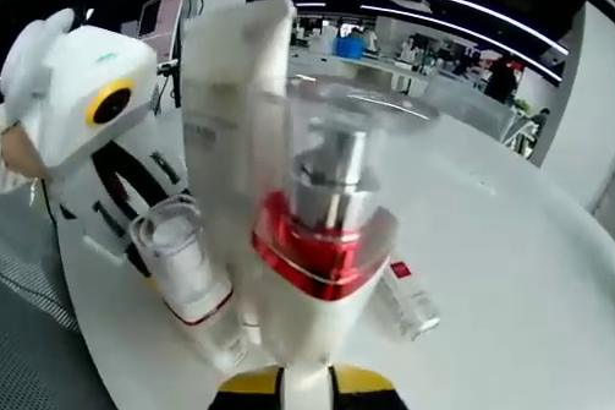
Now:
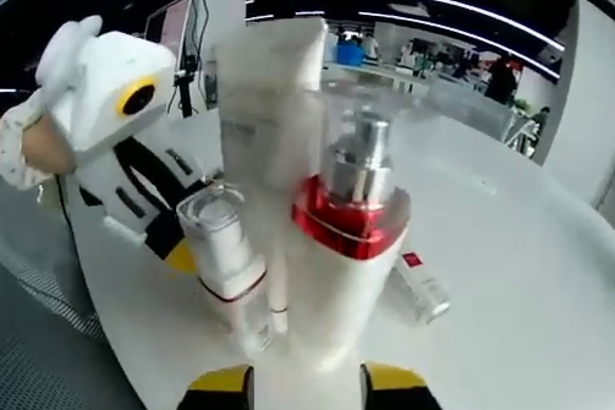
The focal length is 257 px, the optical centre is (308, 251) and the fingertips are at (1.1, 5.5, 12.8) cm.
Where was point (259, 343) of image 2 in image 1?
[232, 358]
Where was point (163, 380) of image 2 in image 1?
[140, 387]
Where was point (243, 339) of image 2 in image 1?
[214, 357]
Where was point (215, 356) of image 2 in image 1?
[191, 368]
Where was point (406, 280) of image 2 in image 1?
[393, 291]
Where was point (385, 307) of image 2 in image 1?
[369, 319]
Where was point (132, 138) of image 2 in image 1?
[113, 143]
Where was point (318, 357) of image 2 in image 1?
[296, 375]
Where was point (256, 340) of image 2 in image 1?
[228, 356]
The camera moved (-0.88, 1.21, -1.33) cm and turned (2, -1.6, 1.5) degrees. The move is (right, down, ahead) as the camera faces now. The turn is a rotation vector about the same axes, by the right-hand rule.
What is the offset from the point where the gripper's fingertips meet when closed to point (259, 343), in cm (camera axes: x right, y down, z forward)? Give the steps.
In image 1: (232, 358)
Lens distortion: too large to triangulate
Estimated depth ≈ 15.8 cm
Right of the camera ≈ -3.2 cm
Down from the camera ≈ 5.9 cm
From the fingertips = (right, down, depth) - fingertips = (-3.2, 5.9, 15.8) - (1.1, 5.5, 12.8) = (-4.3, 0.4, 3.0) cm
Between the fingers? no
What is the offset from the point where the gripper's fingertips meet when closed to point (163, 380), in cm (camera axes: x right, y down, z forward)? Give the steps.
In image 1: (140, 387)
Lens distortion: too large to triangulate
Estimated depth ≈ 14.7 cm
Right of the camera ≈ -10.5 cm
Down from the camera ≈ 9.2 cm
From the fingertips = (right, down, depth) - fingertips = (-10.5, 9.2, 14.7) - (1.1, 5.5, 12.8) = (-11.6, 3.7, 1.9) cm
Between the fingers? no
